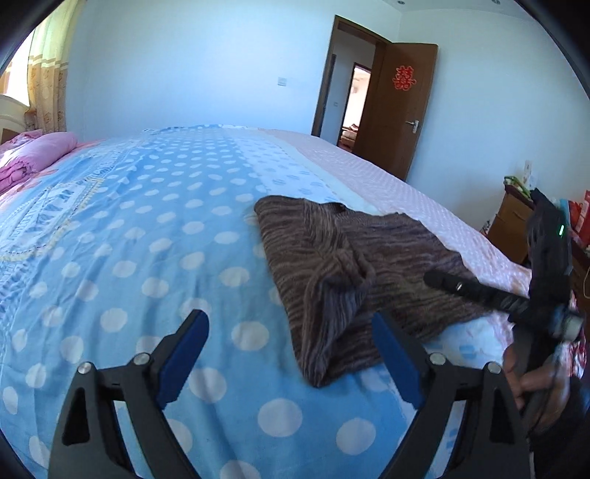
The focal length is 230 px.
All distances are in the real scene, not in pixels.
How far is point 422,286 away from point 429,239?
0.152 m

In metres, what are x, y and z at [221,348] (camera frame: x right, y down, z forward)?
(-0.053, 0.077, 0.161)

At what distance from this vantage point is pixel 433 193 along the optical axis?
6.251 feet

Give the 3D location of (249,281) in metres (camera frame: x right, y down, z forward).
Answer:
(-0.039, 0.031, 0.226)

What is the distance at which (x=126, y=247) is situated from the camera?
0.779 feet

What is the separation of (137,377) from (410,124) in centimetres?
266.7

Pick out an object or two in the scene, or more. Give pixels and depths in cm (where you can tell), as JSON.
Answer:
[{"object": "sweater", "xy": [369, 254]}, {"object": "bed", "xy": [148, 228], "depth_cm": 27.5}]

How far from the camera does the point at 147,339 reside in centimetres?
15.2

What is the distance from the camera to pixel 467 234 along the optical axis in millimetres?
449

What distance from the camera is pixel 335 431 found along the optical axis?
117 mm

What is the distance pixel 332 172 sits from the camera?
61.4cm

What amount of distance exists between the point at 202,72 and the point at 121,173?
1.846 meters

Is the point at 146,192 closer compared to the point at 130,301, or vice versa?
the point at 130,301

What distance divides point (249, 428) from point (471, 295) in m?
0.186

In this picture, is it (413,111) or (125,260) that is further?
(413,111)

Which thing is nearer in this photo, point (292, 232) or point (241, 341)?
point (241, 341)

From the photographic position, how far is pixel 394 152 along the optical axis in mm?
2185

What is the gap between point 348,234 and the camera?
1.026 ft
